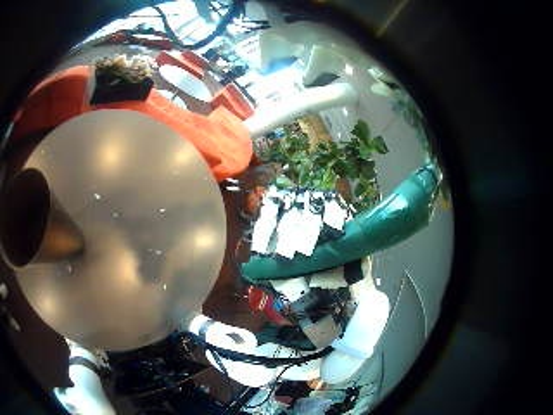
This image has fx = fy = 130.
Next, the distance between the point at 228,313 and the point at 327,272. (Unit: inches)
74.5 inches
Camera distance of the point at 327,272, in inches?
3.7 inches
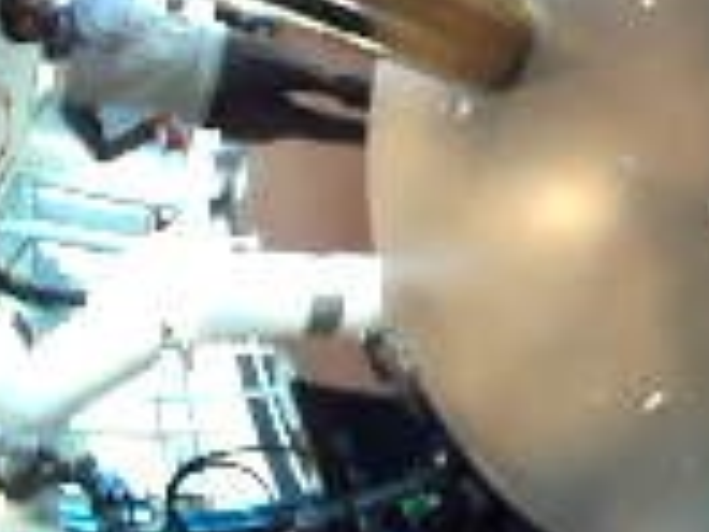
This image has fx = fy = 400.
Next, the distance between the point at 324,206 and the point at 287,206. (Unit: inches)
29.2 inches
Camera distance of the point at 222,131, in inches?
56.5 inches
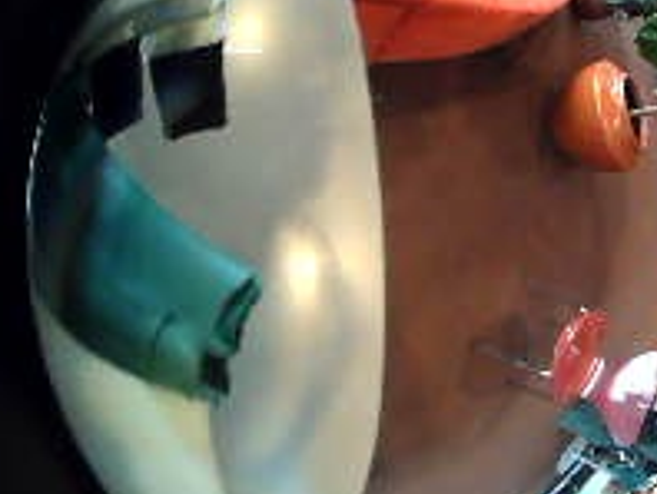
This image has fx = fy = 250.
Next, the distance between the point at 625,24 and the point at 582,270. (Unit: inches)
146.4 inches
Camera distance of the point at 333,435, in inches?
6.4 inches
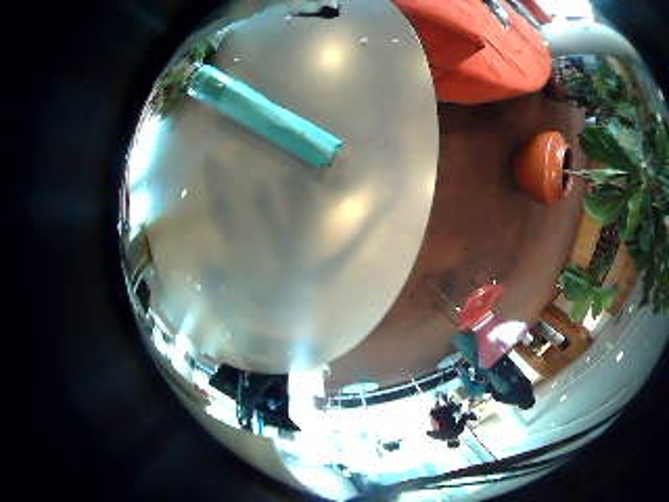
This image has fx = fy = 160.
Next, the distance between the point at 452,145 and the point at 289,226. (Unit: inches)
43.9 inches
Camera distance of the point at 306,222, in inches?
6.0 inches
